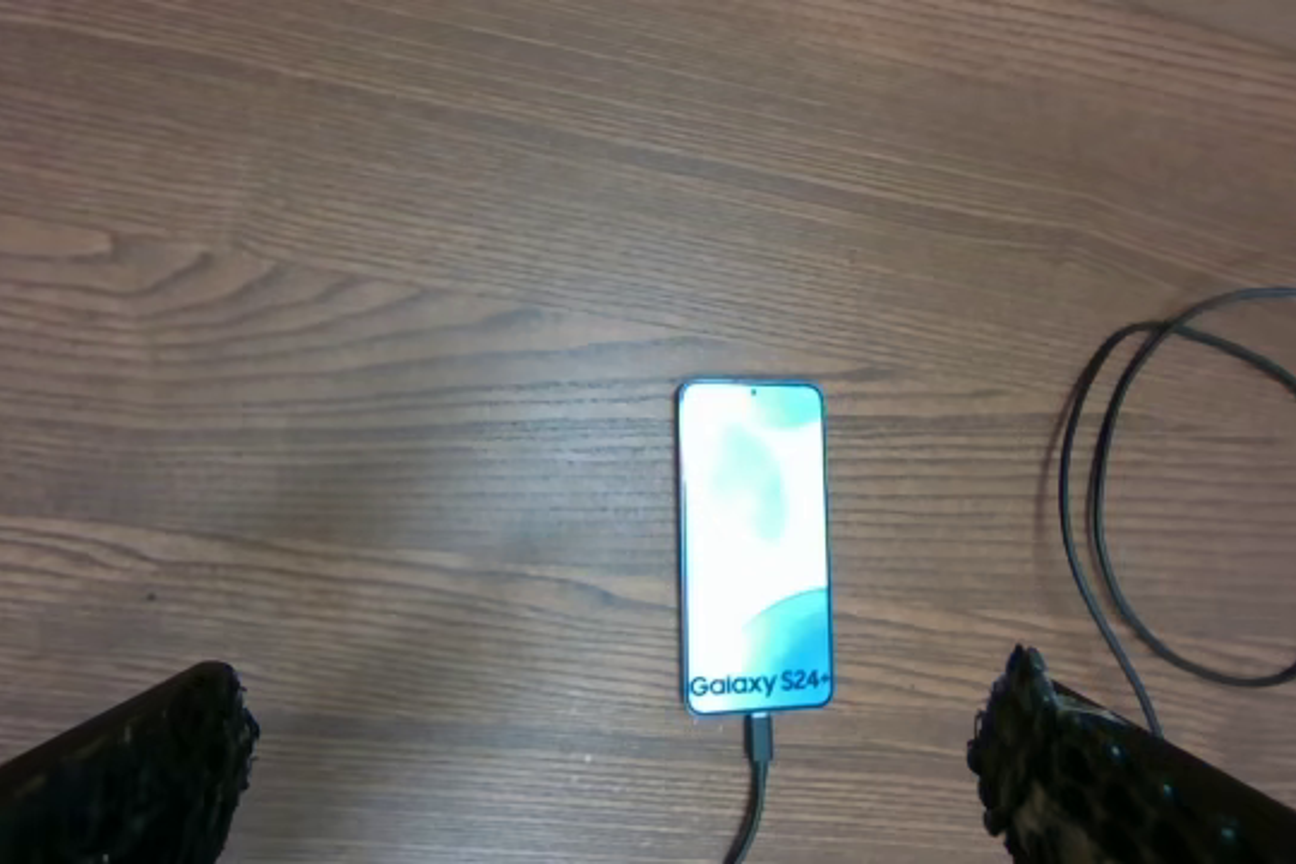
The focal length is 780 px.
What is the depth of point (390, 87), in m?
0.37
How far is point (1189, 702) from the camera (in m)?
0.43
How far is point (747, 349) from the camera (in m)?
0.39
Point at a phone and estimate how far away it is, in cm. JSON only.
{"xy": [757, 613], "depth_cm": 37.1}
